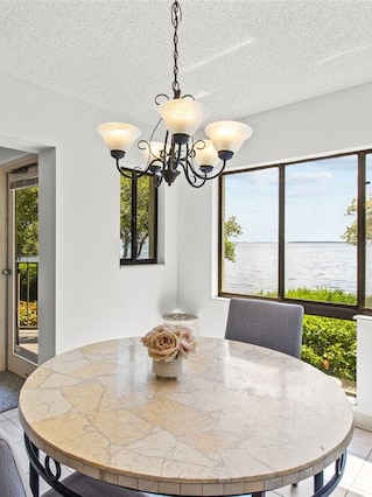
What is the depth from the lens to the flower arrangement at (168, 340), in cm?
139.6
